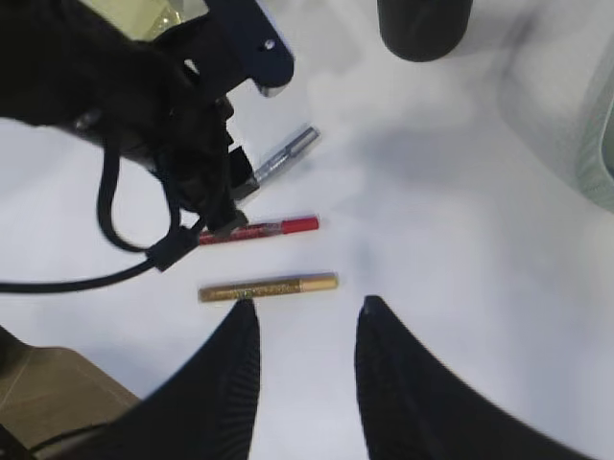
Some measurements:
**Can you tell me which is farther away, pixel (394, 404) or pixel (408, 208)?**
pixel (408, 208)

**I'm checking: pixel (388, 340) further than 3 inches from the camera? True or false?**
true

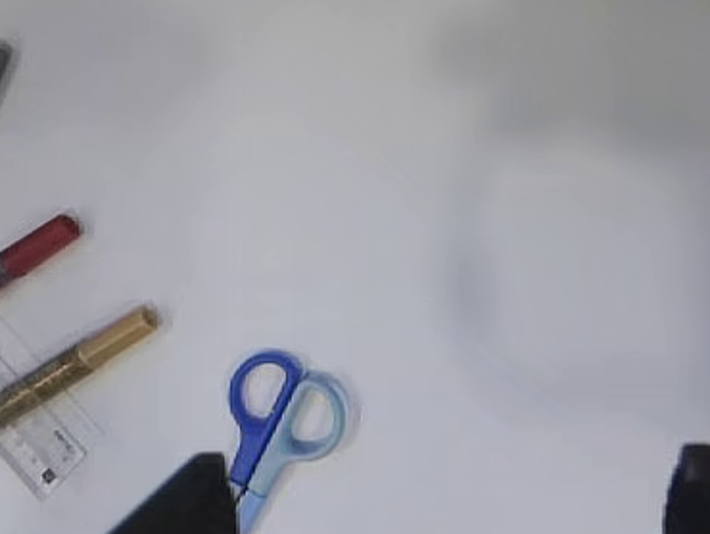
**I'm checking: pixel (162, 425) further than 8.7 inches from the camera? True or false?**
true

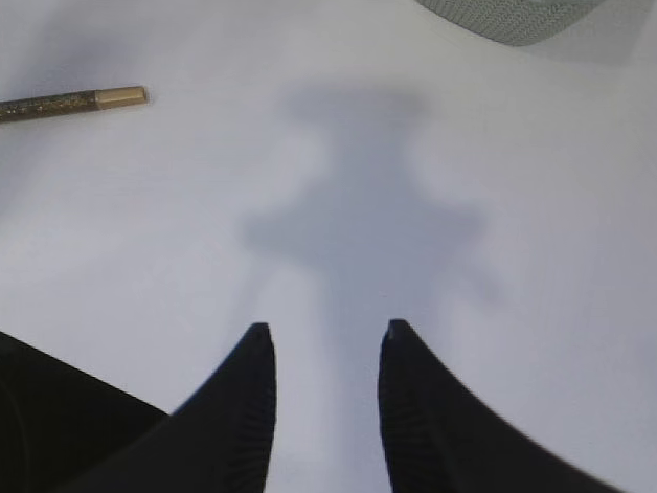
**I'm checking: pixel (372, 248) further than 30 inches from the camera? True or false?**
false

